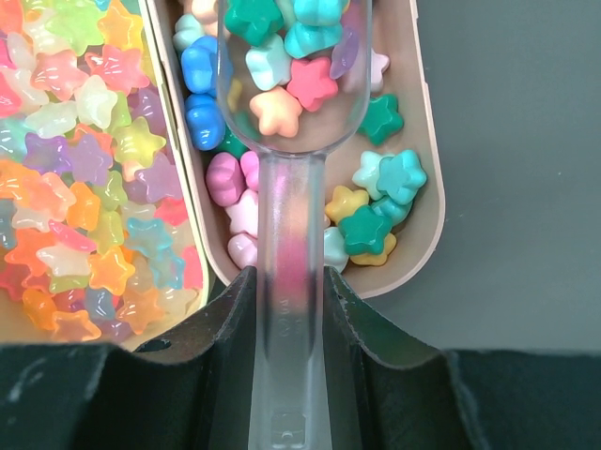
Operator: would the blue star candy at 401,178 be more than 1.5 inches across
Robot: No.
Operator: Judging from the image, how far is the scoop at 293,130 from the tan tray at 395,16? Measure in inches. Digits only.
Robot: 3
